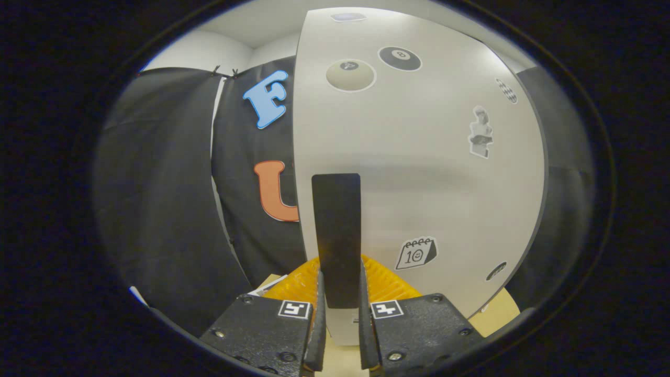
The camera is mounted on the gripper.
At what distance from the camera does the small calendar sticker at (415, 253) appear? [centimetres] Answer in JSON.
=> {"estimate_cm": 16.1}
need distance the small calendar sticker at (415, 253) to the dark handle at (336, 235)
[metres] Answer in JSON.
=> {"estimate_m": 0.105}
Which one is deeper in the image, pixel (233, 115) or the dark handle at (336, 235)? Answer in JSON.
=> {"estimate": "pixel (233, 115)"}
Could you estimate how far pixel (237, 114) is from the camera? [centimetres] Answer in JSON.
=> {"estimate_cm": 67.7}
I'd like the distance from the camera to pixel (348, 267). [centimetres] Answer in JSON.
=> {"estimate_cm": 12.1}
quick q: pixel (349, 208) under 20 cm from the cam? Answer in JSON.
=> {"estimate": true}
